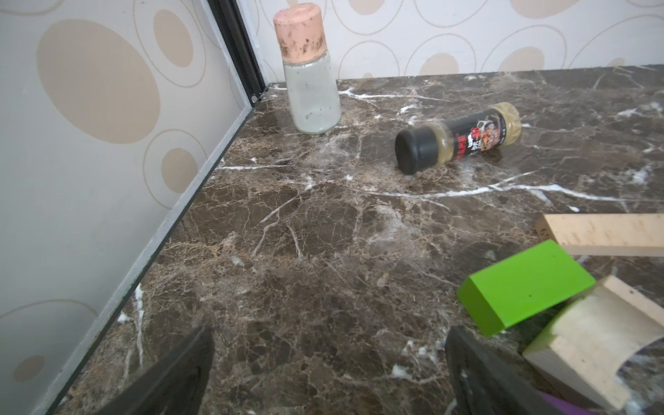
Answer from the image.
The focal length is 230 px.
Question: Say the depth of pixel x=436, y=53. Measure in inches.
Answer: 14.0 inches

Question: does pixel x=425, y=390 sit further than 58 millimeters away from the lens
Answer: yes

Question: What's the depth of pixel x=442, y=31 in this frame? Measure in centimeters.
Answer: 33.6 centimeters

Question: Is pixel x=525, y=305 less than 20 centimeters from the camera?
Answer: yes

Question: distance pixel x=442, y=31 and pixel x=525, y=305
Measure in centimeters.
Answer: 35.9 centimeters

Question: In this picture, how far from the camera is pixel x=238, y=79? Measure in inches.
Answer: 16.5 inches

